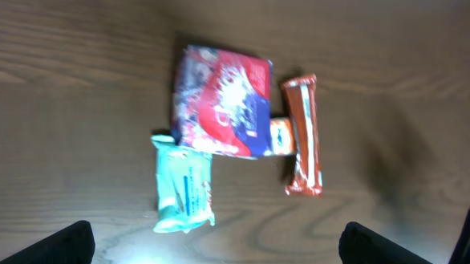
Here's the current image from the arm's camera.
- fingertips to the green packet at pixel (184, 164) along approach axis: 21.2 centimetres
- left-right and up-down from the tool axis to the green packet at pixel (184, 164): 3.9 centimetres to the left and 9.4 centimetres down
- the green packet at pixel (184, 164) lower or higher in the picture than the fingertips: higher
